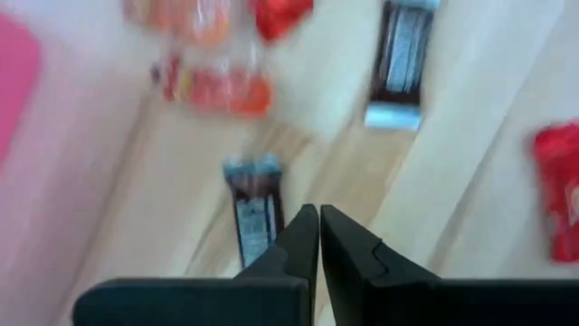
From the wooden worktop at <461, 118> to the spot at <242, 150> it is 12.9 cm.
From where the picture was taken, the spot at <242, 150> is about 16.3 cm away.
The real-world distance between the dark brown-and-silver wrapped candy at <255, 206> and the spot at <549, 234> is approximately 18.5 cm.
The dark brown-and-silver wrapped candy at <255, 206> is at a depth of 16.3 cm.
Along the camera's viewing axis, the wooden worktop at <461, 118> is 17.1 cm out.
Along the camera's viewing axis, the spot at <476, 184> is 17.8 cm out.
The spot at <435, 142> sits 17.2 cm from the camera.
